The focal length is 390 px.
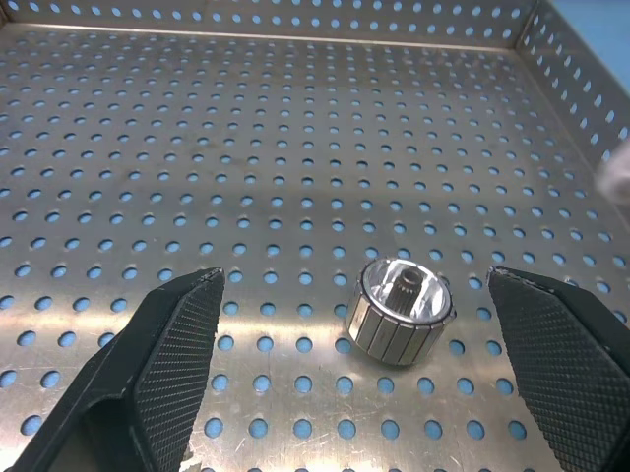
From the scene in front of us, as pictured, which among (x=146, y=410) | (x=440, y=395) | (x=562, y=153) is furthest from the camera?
(x=562, y=153)

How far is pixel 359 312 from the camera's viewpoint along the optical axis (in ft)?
0.532

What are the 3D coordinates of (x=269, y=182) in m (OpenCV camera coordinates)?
(-0.024, -0.031, 0.225)

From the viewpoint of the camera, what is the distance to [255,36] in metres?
0.335

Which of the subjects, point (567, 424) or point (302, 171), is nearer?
point (567, 424)

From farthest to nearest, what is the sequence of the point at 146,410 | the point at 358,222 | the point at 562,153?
the point at 562,153 → the point at 358,222 → the point at 146,410

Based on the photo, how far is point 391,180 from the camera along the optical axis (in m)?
0.232

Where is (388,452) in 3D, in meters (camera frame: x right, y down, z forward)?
(0.028, 0.080, 0.142)

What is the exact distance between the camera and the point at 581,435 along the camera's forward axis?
0.068 meters

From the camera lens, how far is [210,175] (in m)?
0.227

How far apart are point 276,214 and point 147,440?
6.13 inches

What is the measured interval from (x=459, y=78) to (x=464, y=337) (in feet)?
0.738

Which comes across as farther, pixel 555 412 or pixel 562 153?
pixel 562 153

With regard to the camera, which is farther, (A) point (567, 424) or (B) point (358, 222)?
(B) point (358, 222)

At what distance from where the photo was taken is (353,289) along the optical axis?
0.184 m

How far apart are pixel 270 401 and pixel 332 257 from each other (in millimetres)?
74

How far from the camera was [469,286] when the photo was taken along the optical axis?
189 millimetres

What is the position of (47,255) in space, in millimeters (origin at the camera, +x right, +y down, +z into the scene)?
(-128, 9, 188)

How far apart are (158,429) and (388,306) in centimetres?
11.1

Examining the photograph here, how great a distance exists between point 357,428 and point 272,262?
0.273 feet

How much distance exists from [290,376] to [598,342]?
0.378 ft

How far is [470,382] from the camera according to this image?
16.2 cm

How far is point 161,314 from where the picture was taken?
0.072 meters
